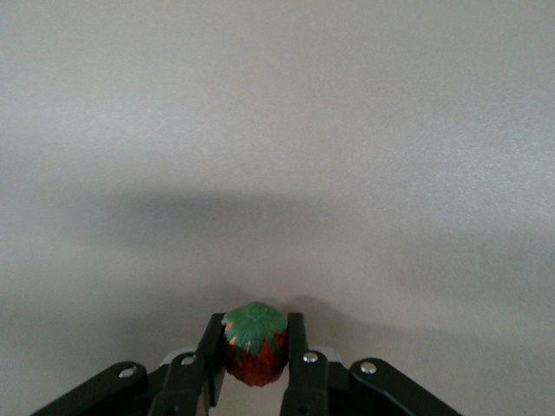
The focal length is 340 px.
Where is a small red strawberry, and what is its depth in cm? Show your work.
Pixel: (255, 331)
Edges: (227, 345), (286, 343)
Apparent span = √((286 - 227)² + (345 - 343)²) = 59 px
True span ≈ 2.4 cm
Depth = focal length × true span / apparent span = 340 × 2.4 / 59 = 13.8 cm
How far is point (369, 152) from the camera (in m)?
0.17
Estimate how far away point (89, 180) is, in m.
0.20
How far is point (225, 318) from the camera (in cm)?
14.9
